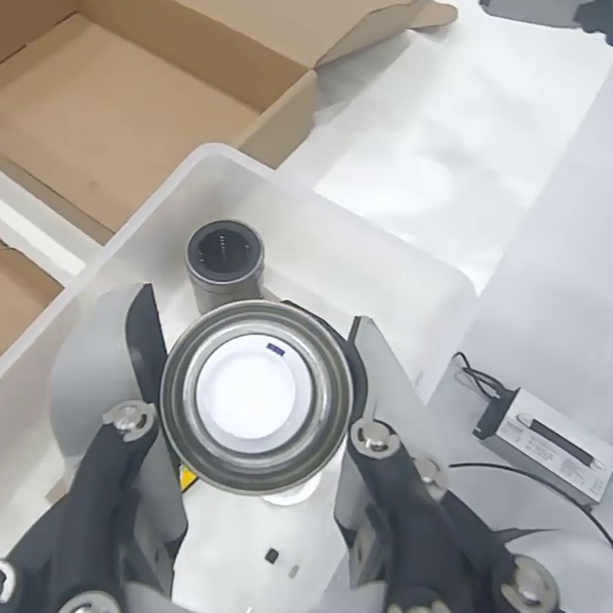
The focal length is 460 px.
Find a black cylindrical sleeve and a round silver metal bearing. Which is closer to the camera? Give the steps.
Black cylindrical sleeve: pixel (221, 261), depth ≈ 30.6 cm
Round silver metal bearing: pixel (256, 394), depth ≈ 10.9 cm
Compare the depths: 10.9 < 30.6
Answer: round silver metal bearing
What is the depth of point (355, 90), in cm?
44.8
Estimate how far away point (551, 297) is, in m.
1.163
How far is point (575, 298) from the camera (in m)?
1.161
